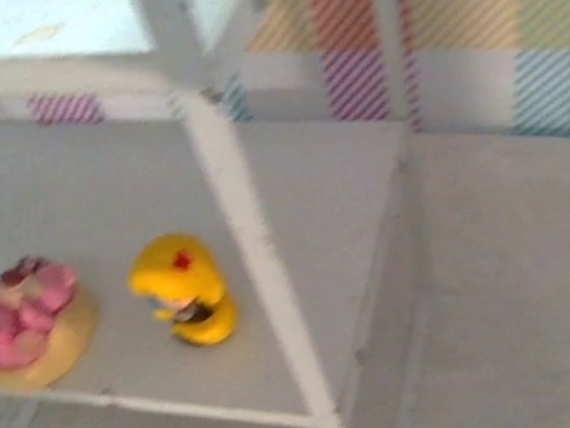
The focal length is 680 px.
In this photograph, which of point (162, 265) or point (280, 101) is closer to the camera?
point (162, 265)

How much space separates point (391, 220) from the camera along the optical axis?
0.359 meters

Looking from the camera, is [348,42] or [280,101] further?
[280,101]

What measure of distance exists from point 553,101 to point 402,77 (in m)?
0.273

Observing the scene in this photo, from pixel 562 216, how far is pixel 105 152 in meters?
0.350

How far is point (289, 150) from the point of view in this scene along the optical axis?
0.409m

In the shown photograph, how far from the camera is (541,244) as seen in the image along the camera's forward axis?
0.521 m

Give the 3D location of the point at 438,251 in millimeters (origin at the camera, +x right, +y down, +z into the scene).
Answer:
(124, 30, 541)

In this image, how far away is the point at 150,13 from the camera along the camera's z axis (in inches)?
6.06

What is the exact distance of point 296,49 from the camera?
64.9cm

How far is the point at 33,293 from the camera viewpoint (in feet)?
1.065

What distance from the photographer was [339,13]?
0.608m

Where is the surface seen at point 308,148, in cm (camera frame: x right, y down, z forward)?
(1.4, -3.7, 40.5)

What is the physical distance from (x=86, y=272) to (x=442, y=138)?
380 mm

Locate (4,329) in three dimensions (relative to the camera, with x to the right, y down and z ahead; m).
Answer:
(-0.124, 0.052, 0.312)

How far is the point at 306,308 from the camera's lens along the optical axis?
32.1cm

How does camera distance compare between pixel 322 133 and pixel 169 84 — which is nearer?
pixel 169 84

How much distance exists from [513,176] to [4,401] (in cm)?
45.2

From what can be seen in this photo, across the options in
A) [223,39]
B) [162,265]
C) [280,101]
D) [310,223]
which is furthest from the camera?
[280,101]

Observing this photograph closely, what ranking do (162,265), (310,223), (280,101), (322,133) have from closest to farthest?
(162,265) → (310,223) → (322,133) → (280,101)

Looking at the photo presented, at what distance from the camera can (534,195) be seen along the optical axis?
56.0cm

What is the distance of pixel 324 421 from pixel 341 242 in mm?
102

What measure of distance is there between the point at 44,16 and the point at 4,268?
0.235 m
